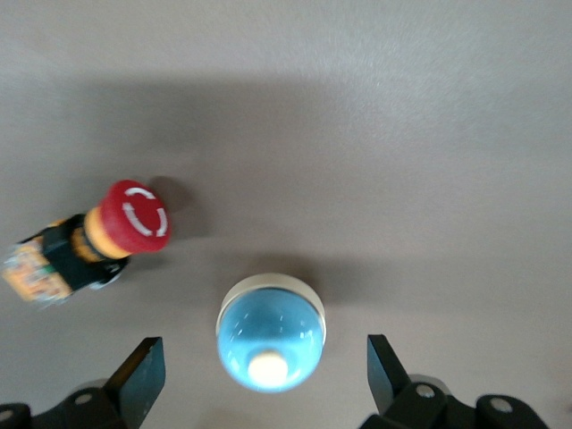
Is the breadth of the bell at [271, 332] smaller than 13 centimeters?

yes

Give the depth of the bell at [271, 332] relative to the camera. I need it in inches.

roughly 6.8 inches

